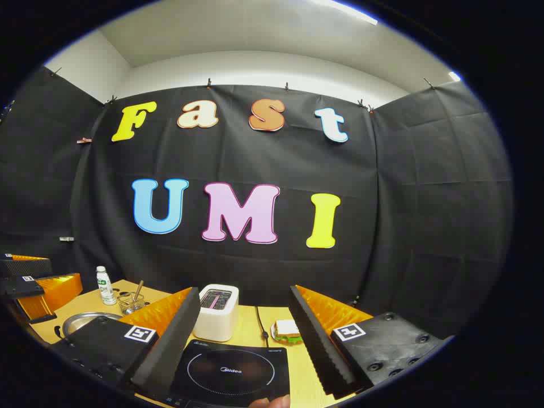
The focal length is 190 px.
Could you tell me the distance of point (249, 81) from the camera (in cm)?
105.2

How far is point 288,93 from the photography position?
1039 millimetres

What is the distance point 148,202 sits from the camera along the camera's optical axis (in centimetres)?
79.8

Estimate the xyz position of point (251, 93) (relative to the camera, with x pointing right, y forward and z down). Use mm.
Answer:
(-103, 1005, -834)

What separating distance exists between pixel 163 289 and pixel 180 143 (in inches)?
37.65

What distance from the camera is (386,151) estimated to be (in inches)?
38.47

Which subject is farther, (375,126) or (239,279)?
(375,126)

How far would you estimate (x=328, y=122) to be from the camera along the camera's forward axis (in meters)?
1.022

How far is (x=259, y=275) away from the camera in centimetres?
87.1

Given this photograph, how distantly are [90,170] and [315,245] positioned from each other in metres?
1.485

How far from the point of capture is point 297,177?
94.8 centimetres

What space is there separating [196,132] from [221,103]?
0.271 meters

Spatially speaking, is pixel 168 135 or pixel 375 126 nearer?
pixel 168 135

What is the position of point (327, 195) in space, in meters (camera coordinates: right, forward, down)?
(0.297, 0.954, -0.050)

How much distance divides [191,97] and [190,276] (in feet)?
4.093

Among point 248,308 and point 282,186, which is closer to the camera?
point 248,308

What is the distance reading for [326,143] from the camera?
99.5 cm
